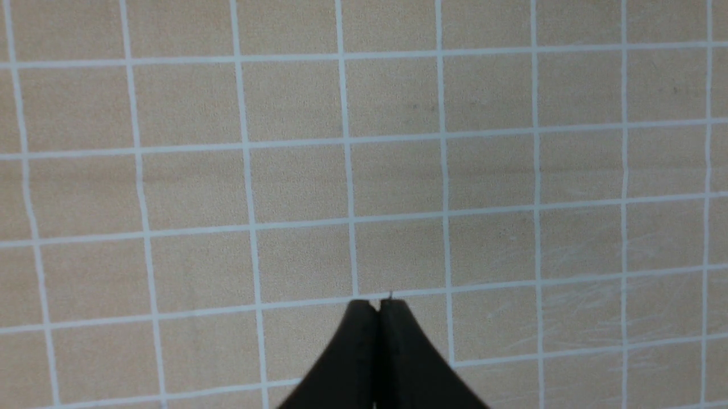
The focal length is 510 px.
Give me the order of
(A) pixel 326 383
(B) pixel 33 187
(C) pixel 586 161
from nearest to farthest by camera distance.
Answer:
(A) pixel 326 383, (B) pixel 33 187, (C) pixel 586 161

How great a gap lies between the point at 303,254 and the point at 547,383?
0.14 meters

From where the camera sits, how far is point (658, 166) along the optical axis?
26.6 centimetres

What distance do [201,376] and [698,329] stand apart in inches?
10.24

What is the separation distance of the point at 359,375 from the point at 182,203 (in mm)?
175

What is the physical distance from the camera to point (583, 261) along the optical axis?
265 mm

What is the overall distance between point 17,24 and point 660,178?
31.0cm

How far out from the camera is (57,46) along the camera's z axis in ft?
0.72

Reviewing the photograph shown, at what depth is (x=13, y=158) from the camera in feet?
0.73

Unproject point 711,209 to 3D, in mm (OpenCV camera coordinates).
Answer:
(182, -1, 273)

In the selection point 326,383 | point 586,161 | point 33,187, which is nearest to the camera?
point 326,383

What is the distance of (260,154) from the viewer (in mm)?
237

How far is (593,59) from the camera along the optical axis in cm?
25.5

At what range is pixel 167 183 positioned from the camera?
0.23 m

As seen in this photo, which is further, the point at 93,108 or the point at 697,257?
the point at 697,257

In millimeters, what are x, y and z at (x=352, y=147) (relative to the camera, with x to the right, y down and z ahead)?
(-7, -30, 242)

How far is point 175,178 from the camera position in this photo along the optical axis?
233 mm

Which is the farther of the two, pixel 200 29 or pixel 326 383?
pixel 200 29

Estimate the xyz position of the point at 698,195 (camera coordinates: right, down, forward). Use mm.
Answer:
(174, -8, 271)

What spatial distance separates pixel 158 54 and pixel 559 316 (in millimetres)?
231

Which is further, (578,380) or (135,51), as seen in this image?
(578,380)

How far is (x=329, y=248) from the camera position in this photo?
24.6 centimetres

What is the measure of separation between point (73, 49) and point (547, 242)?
0.24 metres
